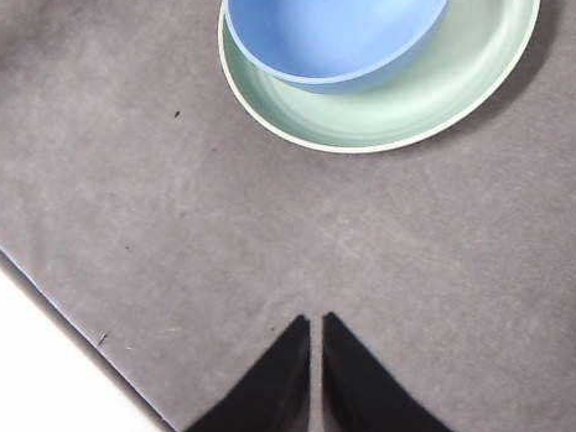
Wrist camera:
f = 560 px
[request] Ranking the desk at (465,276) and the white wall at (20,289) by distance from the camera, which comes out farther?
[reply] The white wall is more distant.
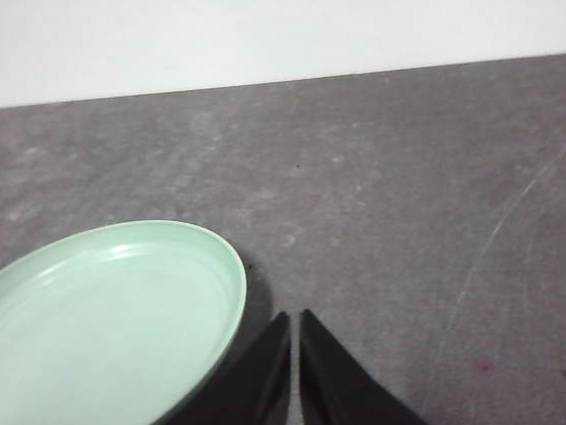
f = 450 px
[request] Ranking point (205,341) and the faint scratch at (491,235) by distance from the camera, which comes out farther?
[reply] The faint scratch at (491,235) is more distant.
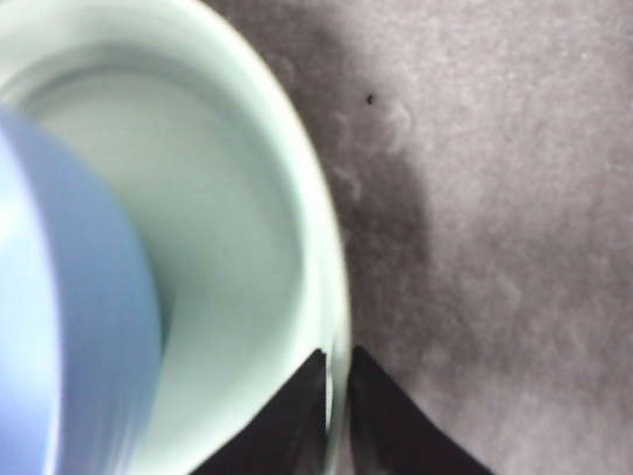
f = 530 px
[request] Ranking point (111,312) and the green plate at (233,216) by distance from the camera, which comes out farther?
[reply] The green plate at (233,216) is more distant.
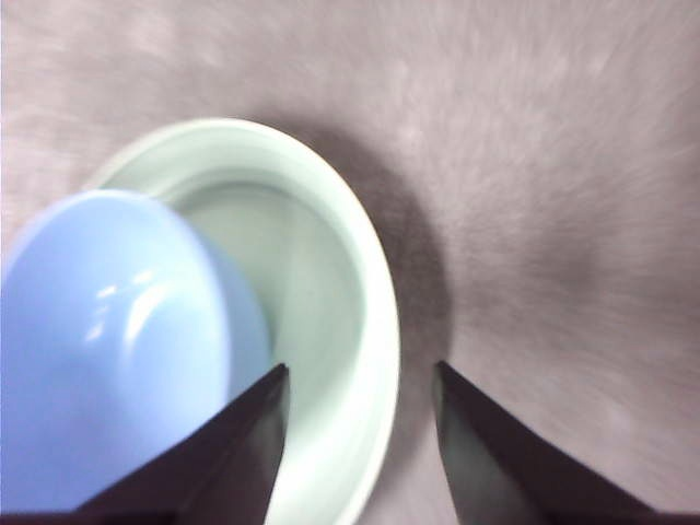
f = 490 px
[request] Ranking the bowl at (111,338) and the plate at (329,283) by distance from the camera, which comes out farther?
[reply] The bowl is more distant.
